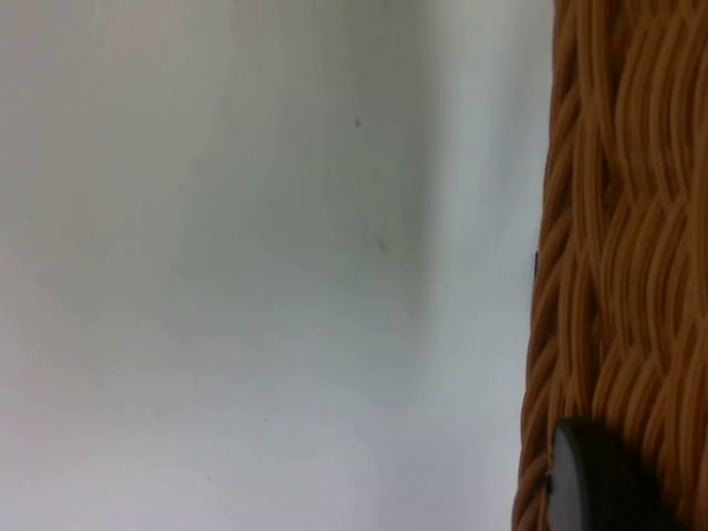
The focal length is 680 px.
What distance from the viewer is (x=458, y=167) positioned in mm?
356

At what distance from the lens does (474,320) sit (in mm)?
374

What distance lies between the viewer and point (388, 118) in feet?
1.080

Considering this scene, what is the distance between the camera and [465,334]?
0.371m

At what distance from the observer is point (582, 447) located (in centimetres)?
12.1

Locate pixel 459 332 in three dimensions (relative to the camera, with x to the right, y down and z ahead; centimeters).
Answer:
(5.5, 3.0, 36.9)

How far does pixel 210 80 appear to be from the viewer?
28.0 centimetres

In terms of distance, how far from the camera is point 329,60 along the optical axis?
30.8 centimetres

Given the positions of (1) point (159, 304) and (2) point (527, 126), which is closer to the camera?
(1) point (159, 304)

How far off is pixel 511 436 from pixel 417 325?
101 mm

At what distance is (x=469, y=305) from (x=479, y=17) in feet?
0.496

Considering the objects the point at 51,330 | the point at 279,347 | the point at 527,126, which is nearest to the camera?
the point at 51,330

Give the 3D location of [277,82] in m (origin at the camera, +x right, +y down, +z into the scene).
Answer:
(-0.035, -0.085, 0.296)

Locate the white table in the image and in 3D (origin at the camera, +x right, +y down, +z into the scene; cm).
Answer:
(245, 278), at (-5.0, 0.0, 29.7)

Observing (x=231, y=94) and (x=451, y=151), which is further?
(x=451, y=151)

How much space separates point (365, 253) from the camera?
330mm

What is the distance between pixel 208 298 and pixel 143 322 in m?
0.029

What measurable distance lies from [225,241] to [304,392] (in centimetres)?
8.2
